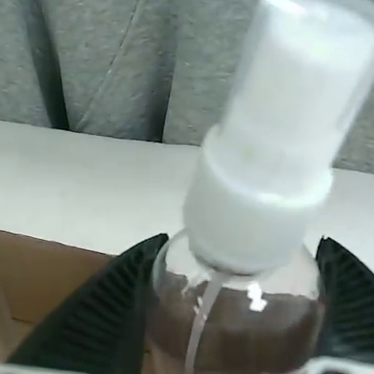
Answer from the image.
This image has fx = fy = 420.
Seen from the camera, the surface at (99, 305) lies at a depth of 0.101 m.
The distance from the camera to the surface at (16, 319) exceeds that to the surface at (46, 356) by 0.141 m.
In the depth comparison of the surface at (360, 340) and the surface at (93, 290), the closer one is the surface at (360, 340).
